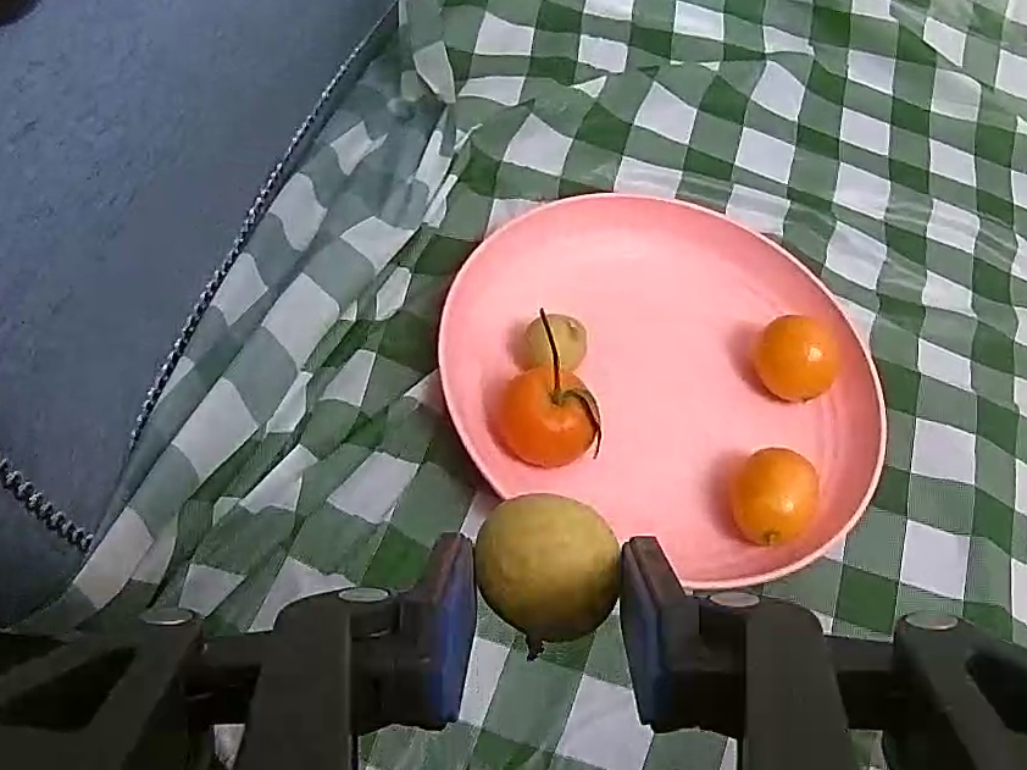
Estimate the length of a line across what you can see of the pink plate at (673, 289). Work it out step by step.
True size ≈ 19.8 cm
Edge pixels: (455, 280), (876, 481)
Size in the image = sqrt((876 - 455)^2 + (481 - 280)^2) = 467 px
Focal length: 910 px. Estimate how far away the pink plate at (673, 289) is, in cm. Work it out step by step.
Distance = focal length * true size / size in the image = 910 * 19.8 / 467 = 38.6 cm
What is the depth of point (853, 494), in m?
0.359
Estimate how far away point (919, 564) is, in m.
0.368
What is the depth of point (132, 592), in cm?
26.2
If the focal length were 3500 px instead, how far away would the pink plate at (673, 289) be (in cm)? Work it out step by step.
Distance = focal length * true size / size in the image = 3500 * 19.8 / 467 = 148.4 cm
